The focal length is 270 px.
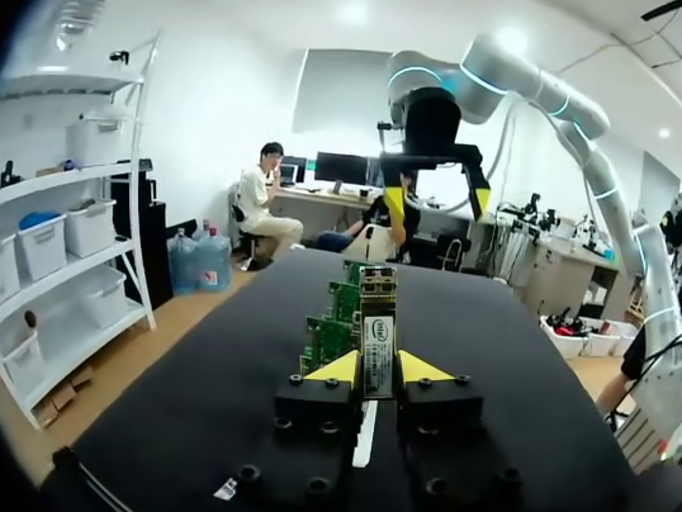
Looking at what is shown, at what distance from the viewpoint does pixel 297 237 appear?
95.16 inches

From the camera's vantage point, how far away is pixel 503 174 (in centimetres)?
251.7

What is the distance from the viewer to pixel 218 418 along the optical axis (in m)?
0.24

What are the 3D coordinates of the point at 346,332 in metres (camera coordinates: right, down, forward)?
(0.004, 0.061, 0.206)

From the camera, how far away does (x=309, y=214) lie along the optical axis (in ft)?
10.45

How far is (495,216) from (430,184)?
2.646 ft

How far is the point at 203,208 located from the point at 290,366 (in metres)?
2.52

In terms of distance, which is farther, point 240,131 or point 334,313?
point 240,131

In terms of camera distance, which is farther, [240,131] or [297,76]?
[297,76]

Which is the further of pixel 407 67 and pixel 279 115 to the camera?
pixel 279 115

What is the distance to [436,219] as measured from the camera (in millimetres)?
2769

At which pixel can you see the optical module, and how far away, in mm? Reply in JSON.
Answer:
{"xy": [378, 351], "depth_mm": 105}

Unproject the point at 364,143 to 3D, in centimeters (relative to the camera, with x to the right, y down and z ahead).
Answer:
(24.7, -130.9, 291.5)

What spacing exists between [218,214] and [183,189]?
2.086 feet

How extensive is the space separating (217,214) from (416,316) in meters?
2.67

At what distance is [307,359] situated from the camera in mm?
227

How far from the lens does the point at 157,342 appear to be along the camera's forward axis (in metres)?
1.26

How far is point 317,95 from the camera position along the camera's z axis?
289.5 centimetres
